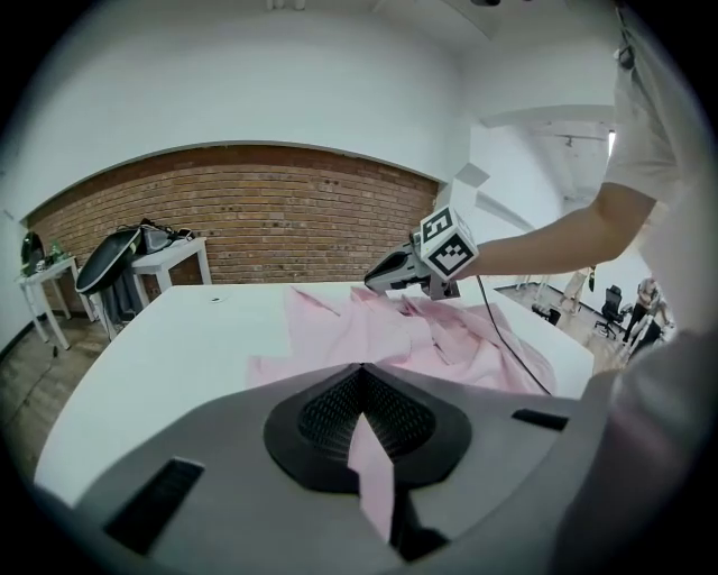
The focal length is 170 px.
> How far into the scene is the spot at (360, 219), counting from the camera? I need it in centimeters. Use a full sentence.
The z-distance from the camera to the spot at (360, 219) is 141.2 centimeters.
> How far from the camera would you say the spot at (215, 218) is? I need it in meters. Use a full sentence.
From the viewpoint of this photo, the spot at (215, 218) is 0.993 meters away.
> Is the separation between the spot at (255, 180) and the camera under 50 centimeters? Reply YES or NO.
NO
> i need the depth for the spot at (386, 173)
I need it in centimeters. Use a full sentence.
The spot at (386, 173) appears at a camera distance of 131.8 centimeters.
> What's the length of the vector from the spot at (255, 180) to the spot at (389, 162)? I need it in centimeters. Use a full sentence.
The distance of the spot at (255, 180) from the spot at (389, 162) is about 103.7 centimeters.
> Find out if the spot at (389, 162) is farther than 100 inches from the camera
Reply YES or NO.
NO
